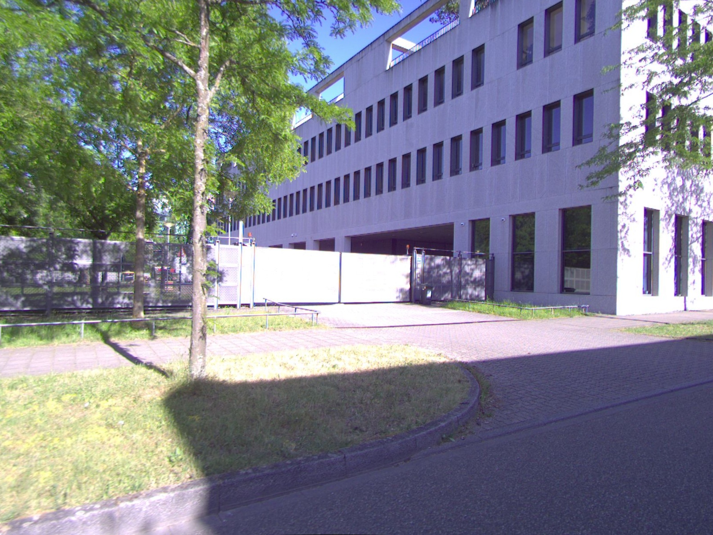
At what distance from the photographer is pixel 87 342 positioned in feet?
25.6

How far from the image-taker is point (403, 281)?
20.6 meters

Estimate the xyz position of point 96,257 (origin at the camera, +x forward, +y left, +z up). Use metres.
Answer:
(13.33, 8.14, 0.31)

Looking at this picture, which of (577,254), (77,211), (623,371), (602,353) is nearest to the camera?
(623,371)

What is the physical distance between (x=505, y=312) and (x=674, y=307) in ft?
33.2

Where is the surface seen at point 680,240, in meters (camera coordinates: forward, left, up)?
(22.69, -16.08, 1.26)

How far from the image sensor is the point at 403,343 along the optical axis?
845 centimetres

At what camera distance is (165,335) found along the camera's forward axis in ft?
28.2

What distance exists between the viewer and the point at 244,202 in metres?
11.7

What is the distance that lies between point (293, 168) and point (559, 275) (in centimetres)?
1472

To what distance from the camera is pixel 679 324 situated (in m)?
13.8

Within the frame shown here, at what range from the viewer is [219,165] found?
11.1 metres

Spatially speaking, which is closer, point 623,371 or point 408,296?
point 623,371

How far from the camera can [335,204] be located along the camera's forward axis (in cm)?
3751

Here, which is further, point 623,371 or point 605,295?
point 605,295

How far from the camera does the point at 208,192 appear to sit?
16.1ft

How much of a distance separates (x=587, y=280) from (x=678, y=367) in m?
12.8

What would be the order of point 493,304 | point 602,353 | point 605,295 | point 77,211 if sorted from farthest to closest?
point 605,295, point 493,304, point 77,211, point 602,353

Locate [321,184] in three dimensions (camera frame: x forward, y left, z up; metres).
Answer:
(39.49, 3.16, 7.16)

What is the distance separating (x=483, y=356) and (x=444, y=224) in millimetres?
22559

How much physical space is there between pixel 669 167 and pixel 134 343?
79.7 ft

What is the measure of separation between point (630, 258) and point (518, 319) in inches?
355

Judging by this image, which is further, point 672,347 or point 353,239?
point 353,239
